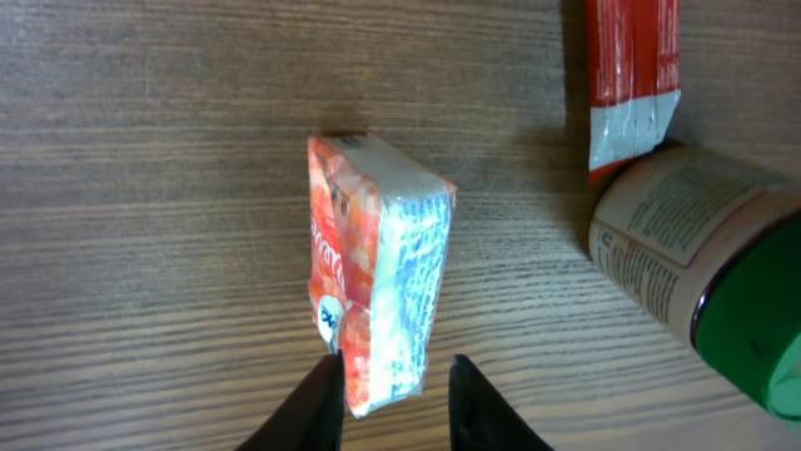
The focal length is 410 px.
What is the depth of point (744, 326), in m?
0.11
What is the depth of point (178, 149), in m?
0.13
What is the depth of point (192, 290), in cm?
15.4
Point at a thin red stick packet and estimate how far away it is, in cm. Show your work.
Position in the image: (632, 25)
Edge pixels: (591, 91), (679, 90)
Apparent size = sqrt((679 - 591)^2 + (91 - 90)^2) = 88 px
Physical size ≈ 3.0 cm
Distance = focal length * physical size / apparent size = 410 * 3.0 / 88 = 14.0 cm
